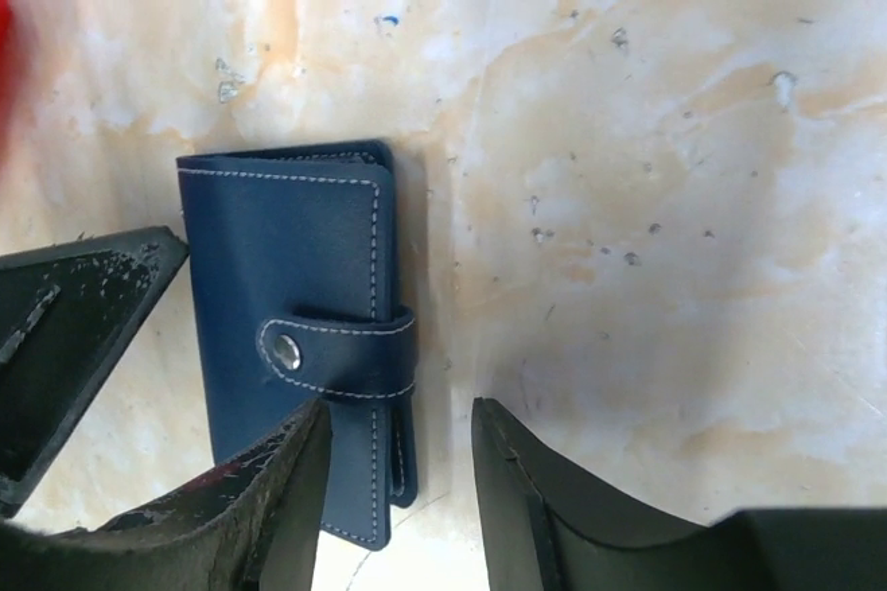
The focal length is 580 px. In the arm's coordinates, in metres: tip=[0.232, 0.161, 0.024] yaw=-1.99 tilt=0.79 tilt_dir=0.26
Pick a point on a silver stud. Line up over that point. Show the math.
Silver stud: pixel (286, 349)
Going straight down, the gripper lands at: (411, 402)
Error right in the picture ~ -0.034 m
Error up in the picture ~ 0.011 m
Picture right, in the arm's axes = (cos(yaw), sin(yaw)) = (cos(-1.99), sin(-1.99)) = (-0.407, -0.913)
Picture up, in the arm's axes = (-sin(yaw), cos(yaw)) = (0.913, -0.407)
Move = error right * picture right + error up * picture up = -0.034 * (-0.407, -0.913) + 0.011 * (0.913, -0.407) = (0.024, 0.027) m
New position = tip + move = (0.232, 0.161) + (0.024, 0.027) = (0.256, 0.188) m
Length of the move = sqrt(0.024**2 + 0.027**2) = 0.036 m
Lined up before the move (within 0.02 m)? 0.036 >= 0.02, so no
